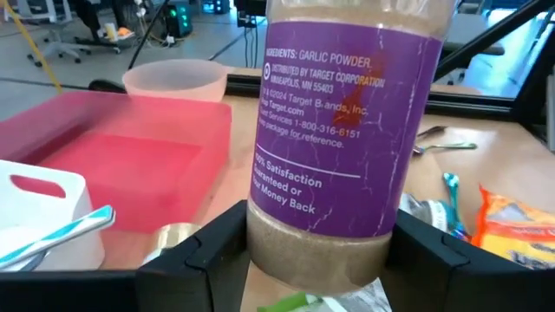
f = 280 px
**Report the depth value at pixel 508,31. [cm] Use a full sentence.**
Pixel 508,31 is at a depth of 43 cm.

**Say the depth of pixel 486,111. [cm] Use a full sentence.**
Pixel 486,111 lies at roughly 50 cm from the camera.

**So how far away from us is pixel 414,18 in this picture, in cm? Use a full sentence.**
Pixel 414,18 has a depth from the camera of 6 cm.

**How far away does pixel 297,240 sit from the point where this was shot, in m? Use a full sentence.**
Pixel 297,240 appears at a camera distance of 0.07 m.

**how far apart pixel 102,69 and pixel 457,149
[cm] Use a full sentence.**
Measured in 3D, the distance from pixel 102,69 to pixel 457,149 is 360 cm.

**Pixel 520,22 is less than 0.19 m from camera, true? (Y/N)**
N

